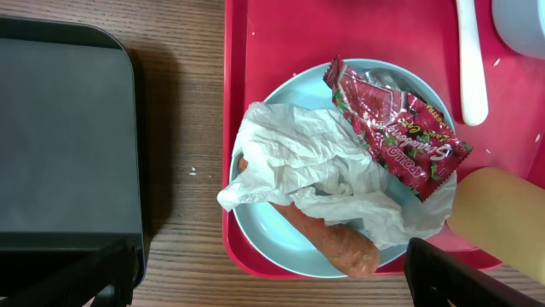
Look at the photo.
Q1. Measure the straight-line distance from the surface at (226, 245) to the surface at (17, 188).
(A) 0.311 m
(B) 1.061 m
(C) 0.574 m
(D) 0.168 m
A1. (D) 0.168 m

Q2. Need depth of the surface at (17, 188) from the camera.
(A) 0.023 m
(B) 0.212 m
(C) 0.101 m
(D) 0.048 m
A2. (B) 0.212 m

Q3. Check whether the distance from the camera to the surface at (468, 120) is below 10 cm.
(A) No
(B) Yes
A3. (A) No

